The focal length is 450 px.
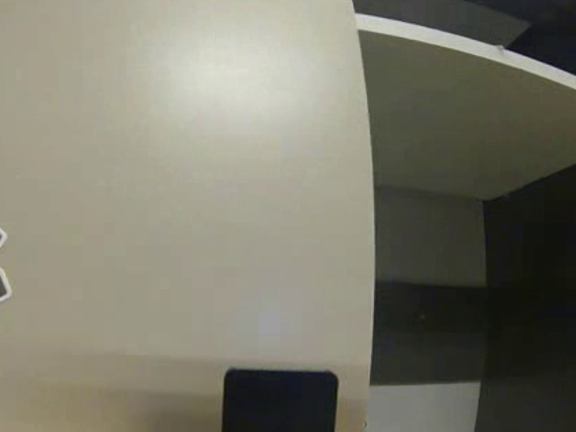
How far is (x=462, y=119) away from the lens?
0.961ft

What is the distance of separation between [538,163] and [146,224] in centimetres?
34.9

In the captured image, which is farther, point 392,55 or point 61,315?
point 392,55

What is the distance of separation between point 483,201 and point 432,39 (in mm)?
333

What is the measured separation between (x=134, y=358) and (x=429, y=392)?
404mm

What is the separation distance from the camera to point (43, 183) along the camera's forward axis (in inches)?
5.38

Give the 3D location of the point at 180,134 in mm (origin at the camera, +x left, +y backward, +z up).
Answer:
(36, -149, 33)

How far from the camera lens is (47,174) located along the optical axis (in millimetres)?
138

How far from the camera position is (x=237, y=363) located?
5.12 inches

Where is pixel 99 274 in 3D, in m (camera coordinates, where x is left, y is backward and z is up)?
(0.061, -0.131, -0.020)

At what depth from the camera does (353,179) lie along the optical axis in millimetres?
153

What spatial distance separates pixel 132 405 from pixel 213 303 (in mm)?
47

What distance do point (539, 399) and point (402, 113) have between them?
0.314 m

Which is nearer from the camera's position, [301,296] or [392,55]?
[301,296]

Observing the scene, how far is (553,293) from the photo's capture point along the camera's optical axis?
1.154 feet

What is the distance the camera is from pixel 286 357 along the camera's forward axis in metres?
0.133

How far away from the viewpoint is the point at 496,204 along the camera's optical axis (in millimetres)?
464

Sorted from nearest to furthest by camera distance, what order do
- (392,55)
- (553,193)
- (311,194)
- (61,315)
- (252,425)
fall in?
(252,425)
(61,315)
(311,194)
(392,55)
(553,193)

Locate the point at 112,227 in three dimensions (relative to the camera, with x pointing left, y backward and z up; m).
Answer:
(0.057, -0.136, -0.003)

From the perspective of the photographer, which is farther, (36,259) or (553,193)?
(553,193)

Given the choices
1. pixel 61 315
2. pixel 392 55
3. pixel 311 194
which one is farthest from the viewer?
pixel 392 55

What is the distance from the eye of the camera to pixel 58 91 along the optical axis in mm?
147

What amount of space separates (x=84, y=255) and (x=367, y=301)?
9.6 cm
